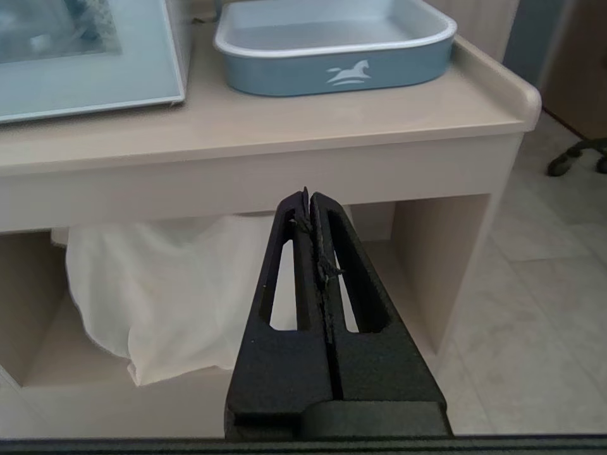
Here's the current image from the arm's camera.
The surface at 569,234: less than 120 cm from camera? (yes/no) no
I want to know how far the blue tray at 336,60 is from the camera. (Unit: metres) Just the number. 0.531
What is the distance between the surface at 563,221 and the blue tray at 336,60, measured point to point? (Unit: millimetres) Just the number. 1507
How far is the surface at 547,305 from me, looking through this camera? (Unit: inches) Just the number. 55.2
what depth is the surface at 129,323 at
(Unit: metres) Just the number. 0.755
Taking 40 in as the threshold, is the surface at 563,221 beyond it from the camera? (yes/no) yes
